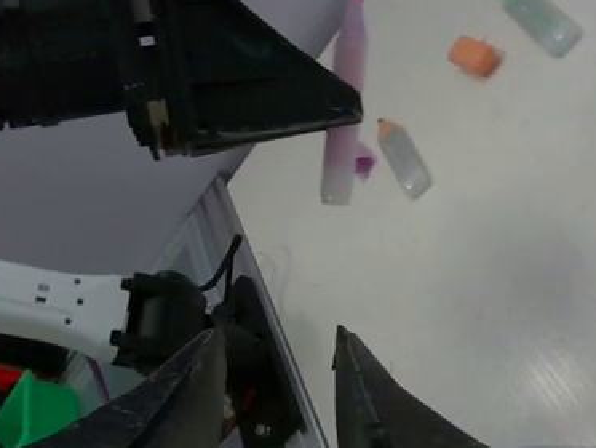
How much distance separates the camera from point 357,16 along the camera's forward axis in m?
0.295

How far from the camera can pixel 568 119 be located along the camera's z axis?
43.8 cm

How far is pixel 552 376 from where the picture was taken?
0.375m

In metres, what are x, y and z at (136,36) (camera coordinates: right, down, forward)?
(-0.063, -0.073, 0.248)

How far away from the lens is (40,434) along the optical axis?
816 millimetres

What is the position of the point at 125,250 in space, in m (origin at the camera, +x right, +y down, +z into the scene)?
(-0.234, 0.036, 0.850)

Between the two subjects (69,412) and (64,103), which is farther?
(69,412)

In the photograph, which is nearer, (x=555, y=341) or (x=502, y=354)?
(x=555, y=341)

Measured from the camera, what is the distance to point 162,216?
2.752 ft

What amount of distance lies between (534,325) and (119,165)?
548 millimetres

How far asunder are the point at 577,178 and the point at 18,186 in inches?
24.37

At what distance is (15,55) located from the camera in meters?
0.248

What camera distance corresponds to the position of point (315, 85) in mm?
278

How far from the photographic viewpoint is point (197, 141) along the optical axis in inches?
10.00

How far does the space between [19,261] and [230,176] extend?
11.62 inches

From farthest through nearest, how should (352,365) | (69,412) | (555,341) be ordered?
1. (69,412)
2. (555,341)
3. (352,365)

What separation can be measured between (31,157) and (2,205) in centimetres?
7.5
